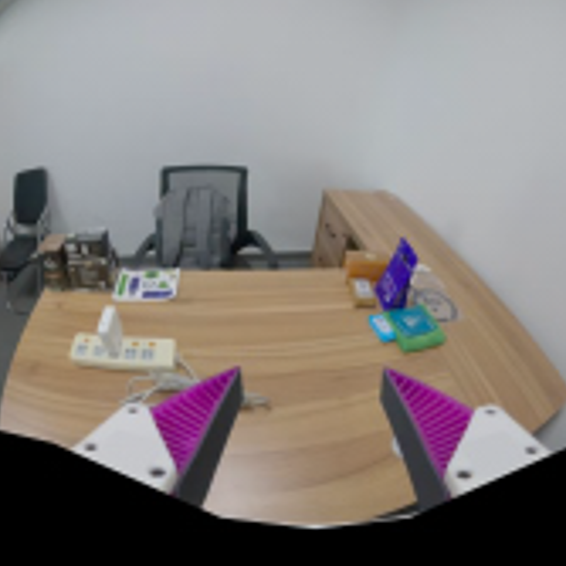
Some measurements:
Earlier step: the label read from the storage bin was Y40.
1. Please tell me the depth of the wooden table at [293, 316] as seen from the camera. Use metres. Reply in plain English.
The depth is 0.762 m.
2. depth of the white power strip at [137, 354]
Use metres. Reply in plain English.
0.565 m, roughly.
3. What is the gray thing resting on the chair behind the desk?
A backpack
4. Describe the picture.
A two-jaw gripper with magenta ribbed pads reaches over a wooden desk holding a power strip, packets and boxes, with office chairs and a plain wall behind.
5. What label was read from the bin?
Y40
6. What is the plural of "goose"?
Geese
